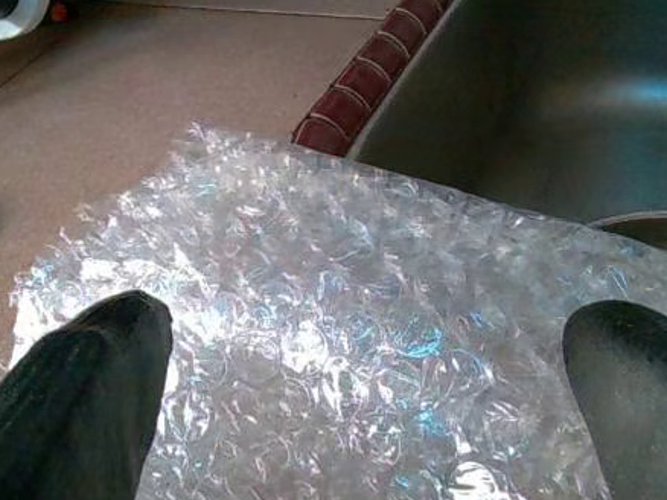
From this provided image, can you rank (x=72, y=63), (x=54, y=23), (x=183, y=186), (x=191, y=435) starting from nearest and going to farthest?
(x=191, y=435)
(x=183, y=186)
(x=72, y=63)
(x=54, y=23)

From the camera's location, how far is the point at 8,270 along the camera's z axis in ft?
0.671

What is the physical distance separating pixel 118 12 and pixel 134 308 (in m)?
0.283

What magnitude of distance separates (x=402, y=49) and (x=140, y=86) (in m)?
0.115

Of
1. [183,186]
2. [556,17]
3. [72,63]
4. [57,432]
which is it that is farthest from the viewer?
[556,17]

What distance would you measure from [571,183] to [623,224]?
0.160 feet

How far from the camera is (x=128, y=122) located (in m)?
0.250

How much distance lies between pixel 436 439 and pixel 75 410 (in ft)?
0.218

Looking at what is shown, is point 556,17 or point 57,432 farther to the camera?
point 556,17

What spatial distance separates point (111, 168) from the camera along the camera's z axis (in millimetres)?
231

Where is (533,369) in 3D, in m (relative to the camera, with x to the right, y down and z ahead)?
(0.036, 0.021, 0.110)

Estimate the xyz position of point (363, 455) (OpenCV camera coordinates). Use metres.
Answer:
(0.005, 0.038, 0.112)

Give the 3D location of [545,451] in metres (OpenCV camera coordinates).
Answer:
(0.035, 0.034, 0.102)

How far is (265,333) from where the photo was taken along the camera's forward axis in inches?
5.09

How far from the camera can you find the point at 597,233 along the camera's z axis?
125mm

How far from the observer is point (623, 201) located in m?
0.353

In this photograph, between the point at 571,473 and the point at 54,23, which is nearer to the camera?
the point at 571,473

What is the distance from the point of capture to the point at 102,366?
7.2 cm

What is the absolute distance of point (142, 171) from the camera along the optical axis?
227mm

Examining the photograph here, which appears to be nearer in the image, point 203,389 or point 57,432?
point 57,432

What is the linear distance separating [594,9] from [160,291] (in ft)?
1.140

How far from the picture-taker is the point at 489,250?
127 mm

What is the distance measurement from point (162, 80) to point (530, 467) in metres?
0.226
